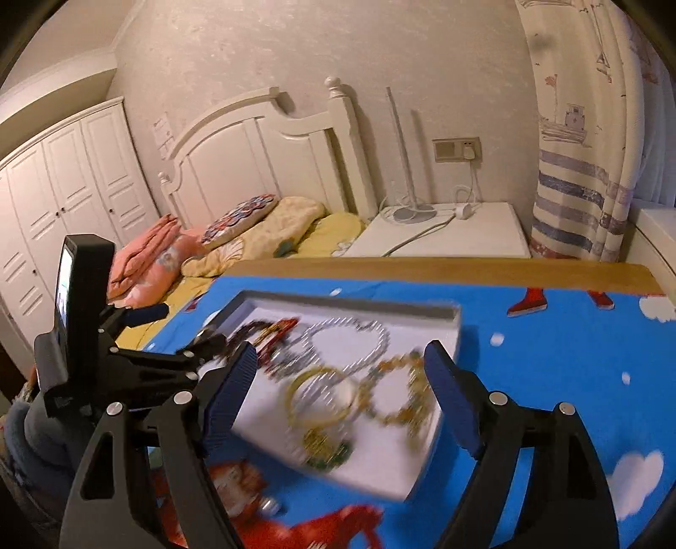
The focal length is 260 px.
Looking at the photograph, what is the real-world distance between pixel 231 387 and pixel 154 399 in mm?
94

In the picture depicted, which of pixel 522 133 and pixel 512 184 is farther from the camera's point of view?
pixel 512 184

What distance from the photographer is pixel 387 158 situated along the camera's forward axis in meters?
0.913

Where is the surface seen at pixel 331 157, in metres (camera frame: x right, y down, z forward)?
(-0.035, -0.484, 0.957)

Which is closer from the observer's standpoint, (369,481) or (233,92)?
(369,481)

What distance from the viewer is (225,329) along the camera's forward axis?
32.8cm

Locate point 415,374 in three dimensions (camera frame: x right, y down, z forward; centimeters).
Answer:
(6.5, 8.2, 20.6)

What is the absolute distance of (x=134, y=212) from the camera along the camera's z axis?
66.05 inches

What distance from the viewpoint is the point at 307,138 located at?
943 millimetres

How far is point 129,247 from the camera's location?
0.941 metres

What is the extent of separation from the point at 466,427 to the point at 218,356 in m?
0.300

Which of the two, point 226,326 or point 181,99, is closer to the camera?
point 226,326

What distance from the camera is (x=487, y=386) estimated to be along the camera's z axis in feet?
0.575

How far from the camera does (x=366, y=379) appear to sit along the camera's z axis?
0.714ft

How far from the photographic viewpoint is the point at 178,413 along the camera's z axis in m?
0.061

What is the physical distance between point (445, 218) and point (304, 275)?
0.585 meters

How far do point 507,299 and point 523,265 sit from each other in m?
0.081

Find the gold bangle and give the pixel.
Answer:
(318,397)
